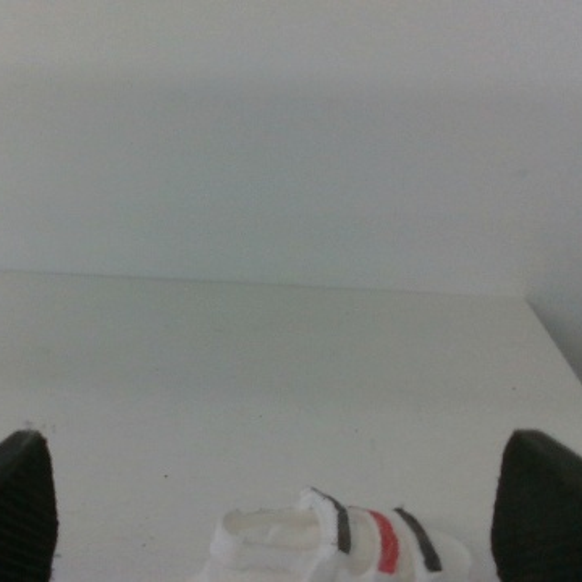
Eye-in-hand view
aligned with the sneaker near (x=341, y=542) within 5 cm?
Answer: No
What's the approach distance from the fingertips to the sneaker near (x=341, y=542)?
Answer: 136 mm
